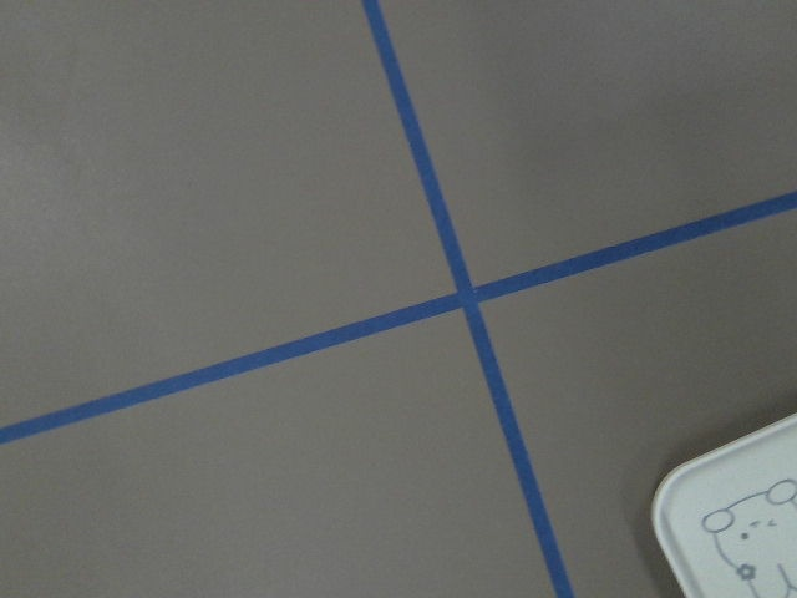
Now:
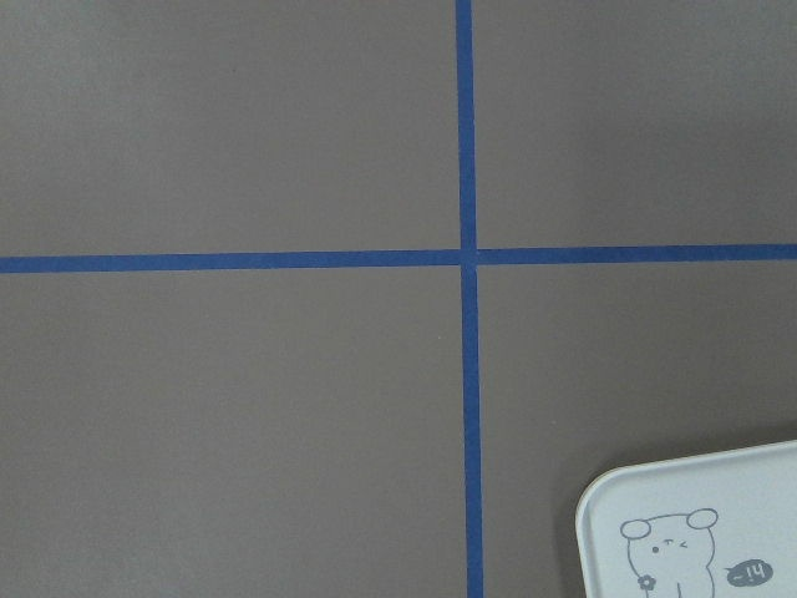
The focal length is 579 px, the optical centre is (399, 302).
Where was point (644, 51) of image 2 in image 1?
[581, 45]
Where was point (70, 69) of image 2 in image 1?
[35, 226]
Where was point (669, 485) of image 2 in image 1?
[738, 467]
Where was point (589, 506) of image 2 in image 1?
[664, 511]
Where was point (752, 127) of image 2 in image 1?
[712, 86]
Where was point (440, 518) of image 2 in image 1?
[516, 565]
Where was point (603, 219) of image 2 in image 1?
[590, 220]
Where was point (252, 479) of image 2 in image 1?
[318, 576]
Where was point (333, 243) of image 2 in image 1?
[332, 321]
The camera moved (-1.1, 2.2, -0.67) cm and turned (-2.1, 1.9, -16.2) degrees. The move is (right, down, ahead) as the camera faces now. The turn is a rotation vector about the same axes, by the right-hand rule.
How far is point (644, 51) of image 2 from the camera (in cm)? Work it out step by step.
Match in image 1: (581, 45)
Lens distortion: small
With the camera's turn undone = (581, 45) rotated by (2.1, -1.9, 16.2) degrees = (630, 82)
Disparity in y = 82 - 51 = 31 px
Pixels from centre = 82 - 302 = -220 px
Depth = (focal length * move down - pixels from centre * move ahead) / disparity = (579 * 2.2 - (-220) * (-0.67)) / 31 = (1273.8 - 147.4) / 31 = 1126.4 / 31 = 36.3 cm
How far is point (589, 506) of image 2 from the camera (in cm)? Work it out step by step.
Match in image 1: (664, 511)
Lens distortion: small
With the camera's turn undone = (664, 511) rotated by (2.1, -1.9, 16.2) degrees = (574, 546)
Disparity in y = 546 - 506 = 40 px
Pixels from centre = 546 - 302 = 244 px
Depth = (focal length * move down - pixels from centre * move ahead) / disparity = (579 * 2.2 - 244 * (-0.67)) / 40 = (1273.8 - (-163.48)) / 40 = 1437.28 / 40 = 35.9 cm
